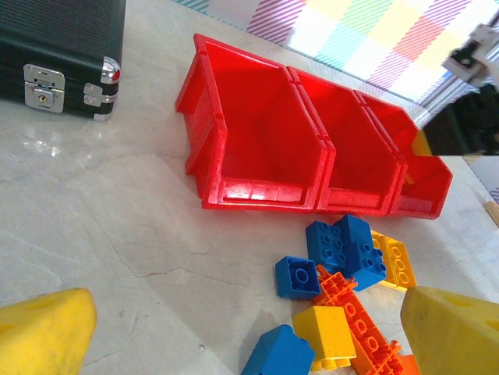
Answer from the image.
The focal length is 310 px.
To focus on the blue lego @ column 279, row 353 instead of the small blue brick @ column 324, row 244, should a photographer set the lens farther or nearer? nearer
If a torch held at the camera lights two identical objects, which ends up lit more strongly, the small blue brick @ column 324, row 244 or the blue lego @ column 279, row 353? the blue lego
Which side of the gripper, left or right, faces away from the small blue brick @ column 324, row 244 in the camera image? left
